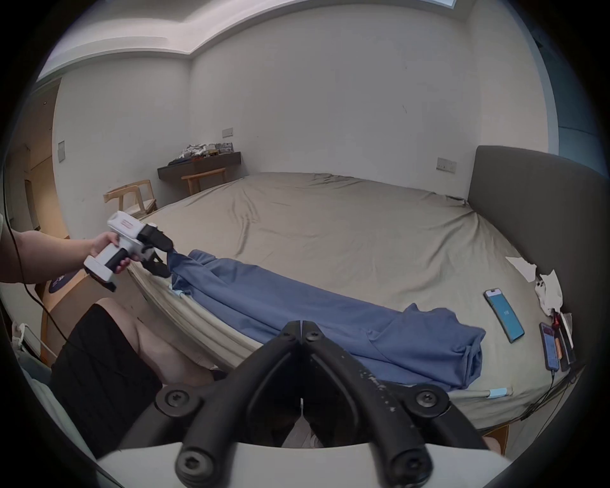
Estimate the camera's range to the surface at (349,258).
Approx. 45.6 cm.

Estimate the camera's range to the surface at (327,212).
Approx. 72.6 cm.

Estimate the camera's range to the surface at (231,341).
Approx. 27.0 cm.

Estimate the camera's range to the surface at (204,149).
Approx. 159.4 cm.

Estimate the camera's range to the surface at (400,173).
Approx. 126.0 cm.

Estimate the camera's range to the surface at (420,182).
Approx. 121.7 cm.

